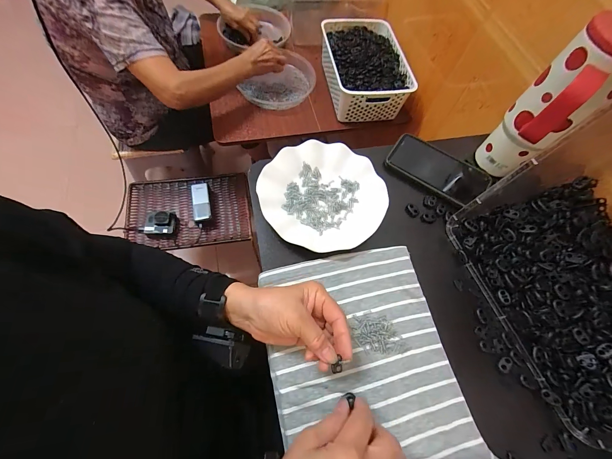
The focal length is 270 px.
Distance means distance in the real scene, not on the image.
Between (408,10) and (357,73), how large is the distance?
522 mm

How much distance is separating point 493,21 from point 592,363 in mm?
609

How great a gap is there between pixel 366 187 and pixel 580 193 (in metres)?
0.28

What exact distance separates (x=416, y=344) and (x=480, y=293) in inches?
4.87

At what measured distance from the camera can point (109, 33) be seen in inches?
22.34

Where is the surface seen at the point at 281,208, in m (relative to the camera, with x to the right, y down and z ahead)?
(-0.037, -0.031, 0.402)

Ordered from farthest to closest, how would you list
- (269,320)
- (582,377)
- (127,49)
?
(127,49), (582,377), (269,320)

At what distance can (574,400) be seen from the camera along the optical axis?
315mm

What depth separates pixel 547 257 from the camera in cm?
35.8

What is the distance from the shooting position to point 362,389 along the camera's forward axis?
0.32 meters

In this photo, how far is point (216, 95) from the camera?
0.69 m

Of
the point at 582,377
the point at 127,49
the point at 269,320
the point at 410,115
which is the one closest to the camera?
the point at 269,320

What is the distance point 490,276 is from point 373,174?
21.9cm

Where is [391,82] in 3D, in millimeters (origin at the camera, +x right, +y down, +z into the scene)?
(234, -402, 748)

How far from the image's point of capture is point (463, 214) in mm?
399

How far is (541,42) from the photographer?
48.6 cm

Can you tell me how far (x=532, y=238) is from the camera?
37.0 centimetres

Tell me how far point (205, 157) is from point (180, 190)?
1.658 feet

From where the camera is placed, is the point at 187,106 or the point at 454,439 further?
the point at 187,106

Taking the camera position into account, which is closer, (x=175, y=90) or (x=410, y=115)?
(x=175, y=90)

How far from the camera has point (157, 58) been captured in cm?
59.8

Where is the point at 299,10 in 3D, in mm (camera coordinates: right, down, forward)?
(-25, -841, 1053)

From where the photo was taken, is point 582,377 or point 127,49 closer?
point 582,377
